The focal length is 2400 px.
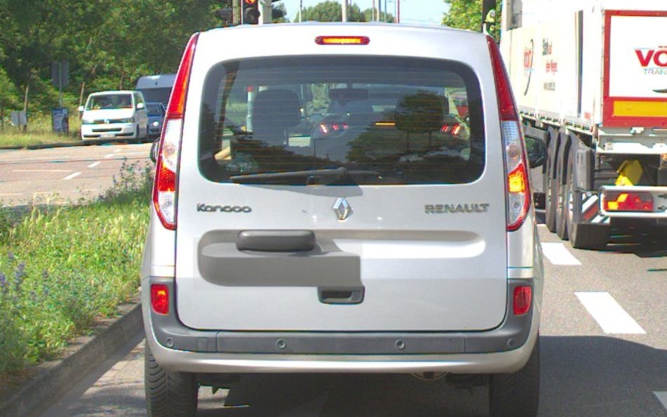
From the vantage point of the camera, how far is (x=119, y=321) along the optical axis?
14.0 m

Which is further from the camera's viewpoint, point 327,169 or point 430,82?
point 430,82

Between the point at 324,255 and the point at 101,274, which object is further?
the point at 101,274

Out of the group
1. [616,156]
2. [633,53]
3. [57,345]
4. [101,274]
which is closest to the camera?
[57,345]

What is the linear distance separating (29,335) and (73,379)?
647mm

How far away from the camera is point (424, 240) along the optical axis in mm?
9946

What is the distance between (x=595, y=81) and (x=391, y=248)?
493 inches

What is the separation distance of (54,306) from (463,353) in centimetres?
370

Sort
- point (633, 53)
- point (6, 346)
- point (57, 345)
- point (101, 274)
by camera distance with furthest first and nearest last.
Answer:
point (633, 53)
point (101, 274)
point (57, 345)
point (6, 346)

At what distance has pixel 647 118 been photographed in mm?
19707

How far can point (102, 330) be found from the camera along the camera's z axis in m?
13.3

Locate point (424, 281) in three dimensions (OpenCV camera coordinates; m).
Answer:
(0.38, 0.30, 9.96)

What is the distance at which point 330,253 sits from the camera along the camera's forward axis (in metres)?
9.86

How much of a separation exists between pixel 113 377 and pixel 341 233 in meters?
3.03

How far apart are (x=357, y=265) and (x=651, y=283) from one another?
8907 millimetres

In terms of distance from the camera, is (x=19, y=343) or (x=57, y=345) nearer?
(x=19, y=343)

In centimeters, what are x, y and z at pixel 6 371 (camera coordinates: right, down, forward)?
(-141, 69, 1044)

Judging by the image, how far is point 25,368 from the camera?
1077 centimetres

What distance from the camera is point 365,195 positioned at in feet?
32.5

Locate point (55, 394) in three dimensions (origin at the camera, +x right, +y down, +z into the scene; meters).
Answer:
(-1.27, 0.85, 11.10)

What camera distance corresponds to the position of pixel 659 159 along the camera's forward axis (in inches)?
851

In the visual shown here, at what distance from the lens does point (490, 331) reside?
394 inches

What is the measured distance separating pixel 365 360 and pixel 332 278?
403 mm
